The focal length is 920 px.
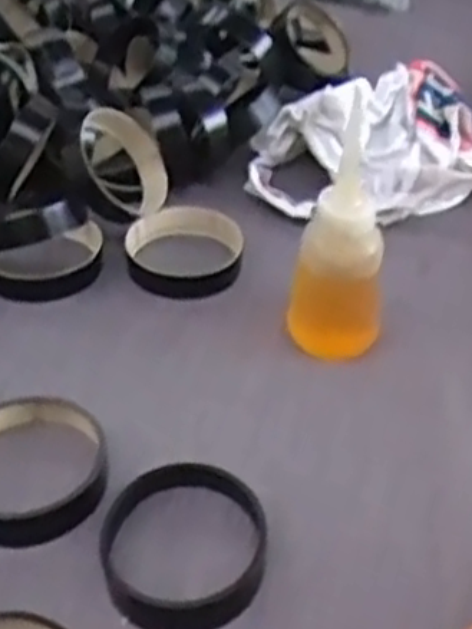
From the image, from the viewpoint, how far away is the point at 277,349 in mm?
500

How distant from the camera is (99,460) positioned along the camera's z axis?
429 millimetres

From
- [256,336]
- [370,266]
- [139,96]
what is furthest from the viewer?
[139,96]

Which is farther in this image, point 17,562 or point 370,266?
point 370,266

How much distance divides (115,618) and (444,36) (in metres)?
0.62

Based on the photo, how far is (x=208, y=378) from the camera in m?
0.48

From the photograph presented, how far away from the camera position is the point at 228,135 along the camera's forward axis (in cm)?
59.1

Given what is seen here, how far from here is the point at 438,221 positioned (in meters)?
0.59

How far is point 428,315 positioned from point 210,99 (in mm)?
210

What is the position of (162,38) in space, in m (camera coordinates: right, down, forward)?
(-0.051, -0.189, 0.625)

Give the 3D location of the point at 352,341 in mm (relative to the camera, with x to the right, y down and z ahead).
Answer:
(62, 14, 493)

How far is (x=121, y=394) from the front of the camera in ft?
1.52

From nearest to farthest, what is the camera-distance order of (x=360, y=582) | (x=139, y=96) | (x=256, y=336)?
(x=360, y=582) < (x=256, y=336) < (x=139, y=96)

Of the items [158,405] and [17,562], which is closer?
[17,562]

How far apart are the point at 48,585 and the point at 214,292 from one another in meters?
0.19

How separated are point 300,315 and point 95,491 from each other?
139 mm

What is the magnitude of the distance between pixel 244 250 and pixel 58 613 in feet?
0.79

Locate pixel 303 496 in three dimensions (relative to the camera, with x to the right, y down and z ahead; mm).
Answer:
(30, 79, 414)

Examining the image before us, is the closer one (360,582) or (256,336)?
(360,582)

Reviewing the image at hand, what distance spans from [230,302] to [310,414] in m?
0.10

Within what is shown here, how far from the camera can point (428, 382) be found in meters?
0.47

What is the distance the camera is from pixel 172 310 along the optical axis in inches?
20.27

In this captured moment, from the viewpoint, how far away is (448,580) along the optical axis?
379 mm
